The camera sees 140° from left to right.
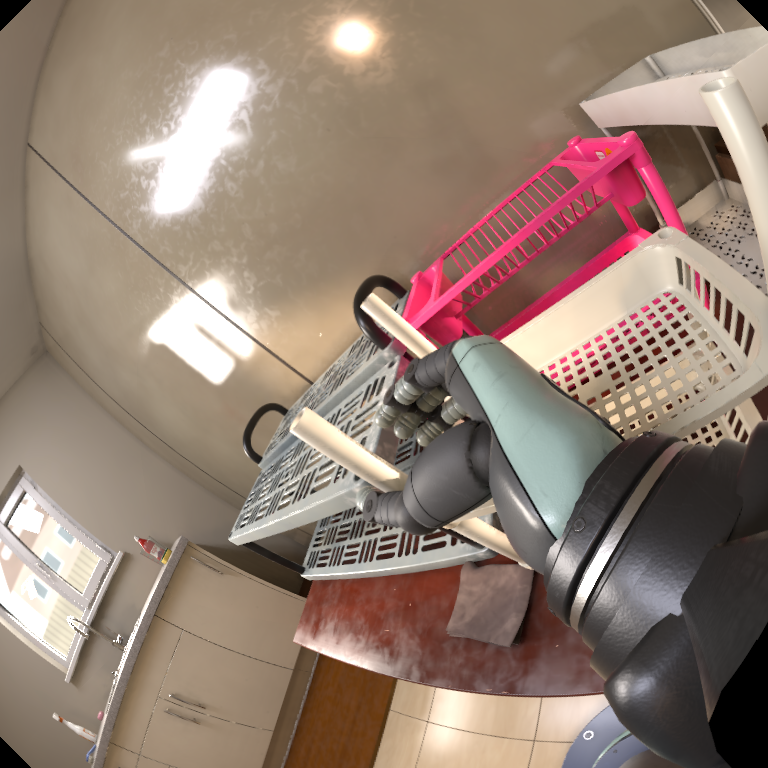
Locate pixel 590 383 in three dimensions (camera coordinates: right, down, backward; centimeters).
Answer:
(15.9, 0.0, -20.6)

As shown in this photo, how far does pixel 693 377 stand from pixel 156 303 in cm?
121.7

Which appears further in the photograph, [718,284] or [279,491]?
[279,491]

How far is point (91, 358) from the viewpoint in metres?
1.135

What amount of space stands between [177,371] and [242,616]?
1136 millimetres

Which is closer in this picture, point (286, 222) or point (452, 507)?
point (452, 507)

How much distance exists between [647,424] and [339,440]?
0.630ft

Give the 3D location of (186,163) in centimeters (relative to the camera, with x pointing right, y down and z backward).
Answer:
(-44.9, -50.1, -48.9)

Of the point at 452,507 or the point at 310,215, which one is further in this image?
the point at 310,215

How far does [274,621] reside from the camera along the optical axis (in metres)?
1.154

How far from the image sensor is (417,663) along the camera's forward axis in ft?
1.013

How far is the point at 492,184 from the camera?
0.444 metres

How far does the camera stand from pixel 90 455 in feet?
4.326

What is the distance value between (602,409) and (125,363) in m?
1.570

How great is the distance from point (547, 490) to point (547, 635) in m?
0.316

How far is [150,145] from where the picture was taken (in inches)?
17.82

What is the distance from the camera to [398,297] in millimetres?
599

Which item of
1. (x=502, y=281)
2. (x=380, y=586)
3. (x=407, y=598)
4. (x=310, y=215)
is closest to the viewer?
(x=502, y=281)

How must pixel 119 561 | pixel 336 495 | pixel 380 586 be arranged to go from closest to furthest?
pixel 336 495, pixel 380 586, pixel 119 561

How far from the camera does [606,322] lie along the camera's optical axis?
220 mm

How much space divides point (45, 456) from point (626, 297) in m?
2.493

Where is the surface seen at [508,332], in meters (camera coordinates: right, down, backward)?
(0.237, -0.098, -0.560)

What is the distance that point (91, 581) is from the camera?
992 millimetres
